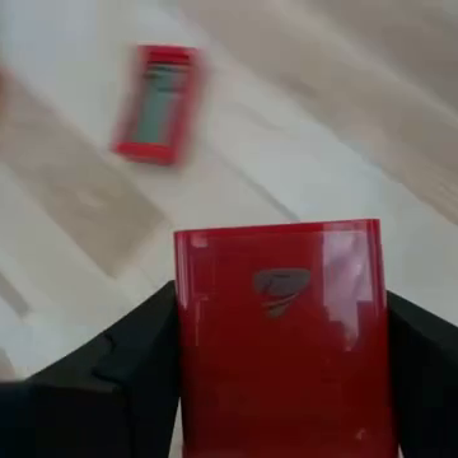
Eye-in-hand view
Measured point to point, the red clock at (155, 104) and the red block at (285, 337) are 17.6 centimetres apart.
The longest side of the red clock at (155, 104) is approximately 6.6 centimetres.
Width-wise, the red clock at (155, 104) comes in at 3.4 centimetres.
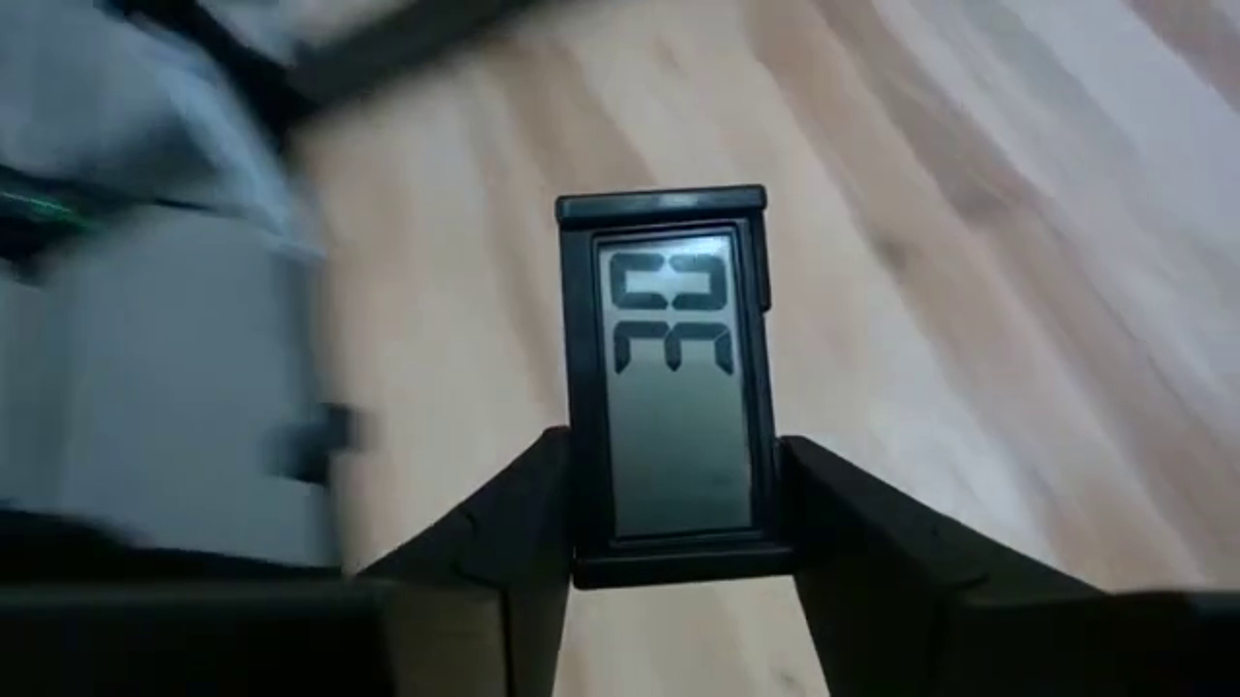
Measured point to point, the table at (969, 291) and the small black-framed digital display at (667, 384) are 25.4 centimetres apart.
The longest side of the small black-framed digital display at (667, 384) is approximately 6.5 centimetres.
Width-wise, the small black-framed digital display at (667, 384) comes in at 3.3 centimetres.
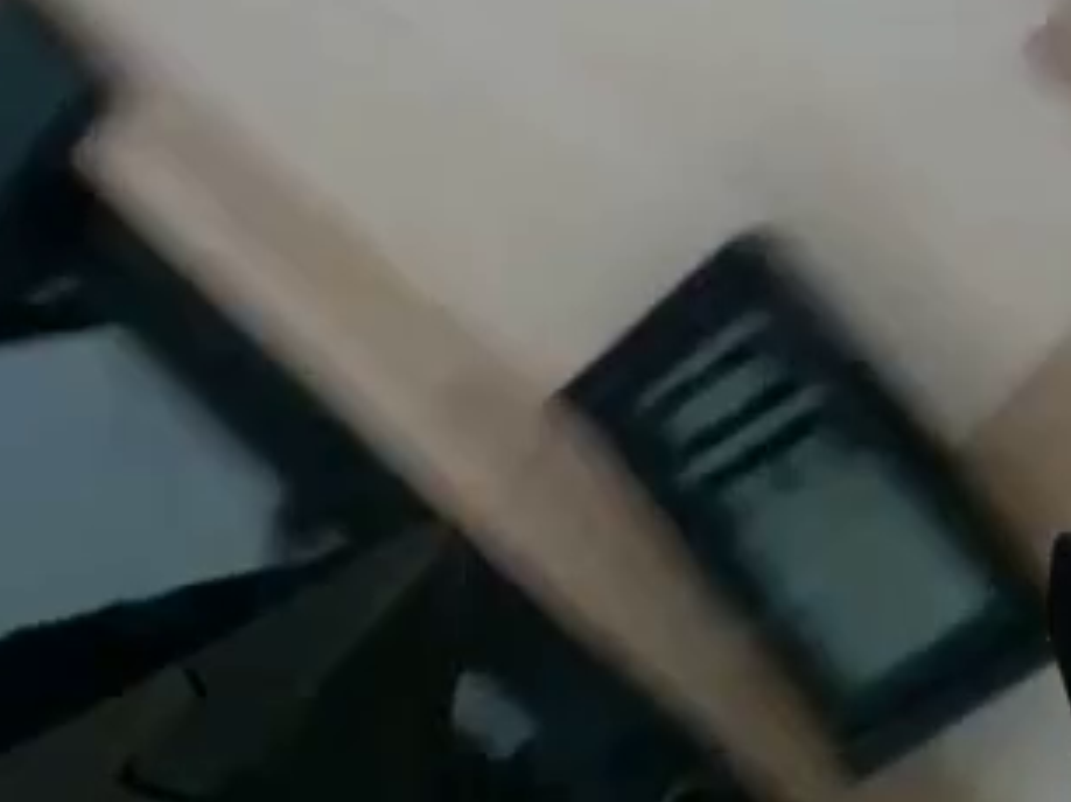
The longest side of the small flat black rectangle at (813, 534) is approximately 6.4 centimetres.
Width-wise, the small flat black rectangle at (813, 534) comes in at 3.3 centimetres.
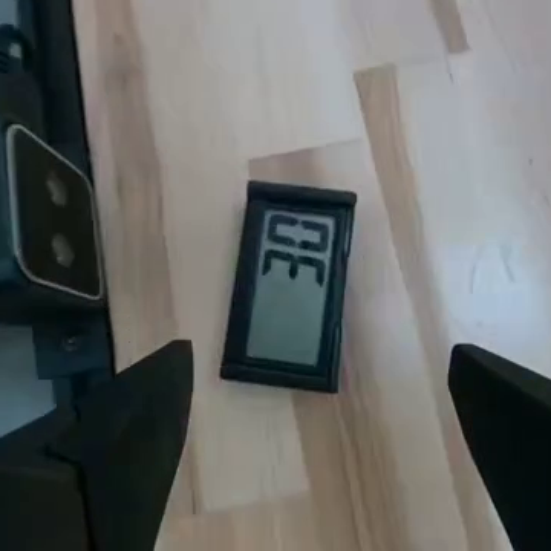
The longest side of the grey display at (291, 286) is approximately 6.5 centimetres.
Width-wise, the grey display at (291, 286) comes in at 3.5 centimetres.
